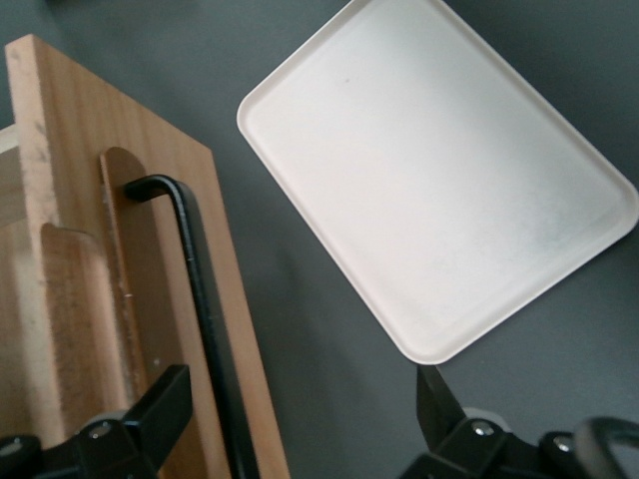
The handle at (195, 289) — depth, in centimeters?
16.9 cm
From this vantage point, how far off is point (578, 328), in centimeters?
36.2 cm
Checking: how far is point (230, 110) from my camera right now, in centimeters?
48.5 cm
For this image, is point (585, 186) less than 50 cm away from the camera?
yes
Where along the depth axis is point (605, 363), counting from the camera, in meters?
0.354 m
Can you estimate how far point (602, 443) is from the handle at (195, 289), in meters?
0.147 m
